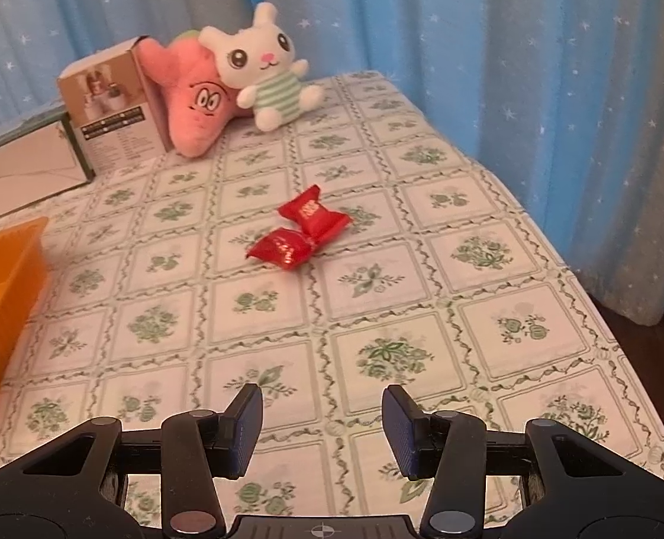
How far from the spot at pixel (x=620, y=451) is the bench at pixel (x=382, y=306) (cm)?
Just about 21.4 cm.
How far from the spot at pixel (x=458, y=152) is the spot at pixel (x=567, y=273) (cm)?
Just about 22.0 cm.
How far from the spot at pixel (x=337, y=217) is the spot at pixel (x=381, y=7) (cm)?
Just about 55.9 cm.
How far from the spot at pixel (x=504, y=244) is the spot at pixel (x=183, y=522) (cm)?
Just about 37.8 cm.
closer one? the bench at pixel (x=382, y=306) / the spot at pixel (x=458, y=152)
Pretty sure it's the bench at pixel (x=382, y=306).
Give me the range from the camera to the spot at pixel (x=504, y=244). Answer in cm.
About 38.2 cm from the camera.
